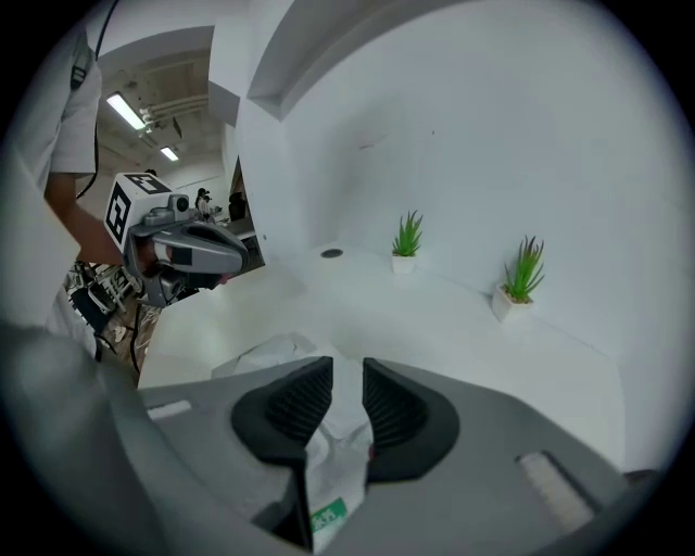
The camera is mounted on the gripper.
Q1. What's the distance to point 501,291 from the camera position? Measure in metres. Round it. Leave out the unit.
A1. 0.21

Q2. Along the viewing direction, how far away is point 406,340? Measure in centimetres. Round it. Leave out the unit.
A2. 21

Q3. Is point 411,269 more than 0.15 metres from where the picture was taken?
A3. Yes

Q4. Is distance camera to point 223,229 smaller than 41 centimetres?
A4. Yes

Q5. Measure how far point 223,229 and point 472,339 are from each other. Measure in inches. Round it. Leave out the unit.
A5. 15

